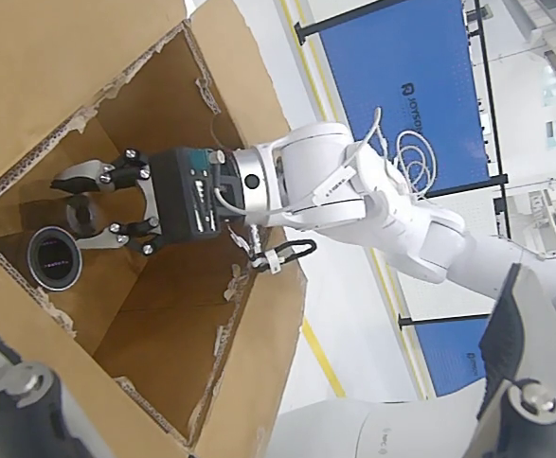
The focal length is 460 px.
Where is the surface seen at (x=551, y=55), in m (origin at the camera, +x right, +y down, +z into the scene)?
(3.830, -2.438, 6.241)

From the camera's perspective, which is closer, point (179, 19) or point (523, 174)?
point (179, 19)

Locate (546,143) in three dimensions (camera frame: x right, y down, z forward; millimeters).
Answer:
(3669, -1178, 6093)

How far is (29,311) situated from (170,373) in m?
0.190

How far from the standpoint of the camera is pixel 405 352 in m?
4.027

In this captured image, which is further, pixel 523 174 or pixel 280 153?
pixel 523 174

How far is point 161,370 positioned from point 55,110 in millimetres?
242

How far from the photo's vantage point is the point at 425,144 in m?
3.088

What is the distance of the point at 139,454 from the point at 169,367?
122 mm

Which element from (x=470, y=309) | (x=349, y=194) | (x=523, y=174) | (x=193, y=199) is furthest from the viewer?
(x=523, y=174)

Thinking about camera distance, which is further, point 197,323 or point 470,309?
point 470,309

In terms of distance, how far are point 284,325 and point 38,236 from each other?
0.270 m

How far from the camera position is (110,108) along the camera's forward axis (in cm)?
50.1

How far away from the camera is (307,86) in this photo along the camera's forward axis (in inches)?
122.85

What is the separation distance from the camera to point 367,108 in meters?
3.148

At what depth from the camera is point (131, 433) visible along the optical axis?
0.917 ft

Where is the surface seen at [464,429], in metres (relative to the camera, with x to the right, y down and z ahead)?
(0.224, 0.240, 0.521)

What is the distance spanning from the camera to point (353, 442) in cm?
59.7

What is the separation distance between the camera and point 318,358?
2739 mm

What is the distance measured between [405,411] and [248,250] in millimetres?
339

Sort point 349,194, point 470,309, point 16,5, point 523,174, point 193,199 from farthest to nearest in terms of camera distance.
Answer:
1. point 523,174
2. point 470,309
3. point 349,194
4. point 193,199
5. point 16,5

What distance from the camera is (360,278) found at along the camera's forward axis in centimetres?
358.2

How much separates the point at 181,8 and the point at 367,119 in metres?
2.925
